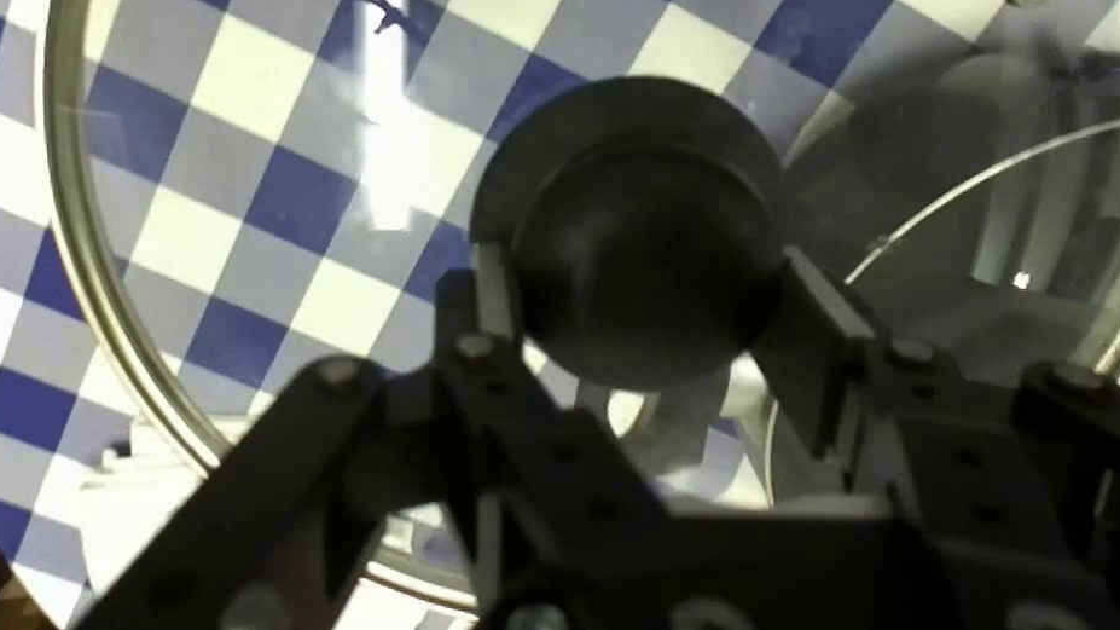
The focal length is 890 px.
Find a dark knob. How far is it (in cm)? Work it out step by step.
Location: (643, 249)
Endpoints: (567, 91), (714, 368)
Apparent size = √((714 - 567)² + (368 - 91)²) = 314 px
Physical size ≈ 5.6 cm
Distance = focal length × physical size / apparent size = 890 × 5.6 / 314 = 15.9 cm
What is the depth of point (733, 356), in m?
0.155
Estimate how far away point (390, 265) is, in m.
0.422
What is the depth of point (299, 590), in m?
0.092
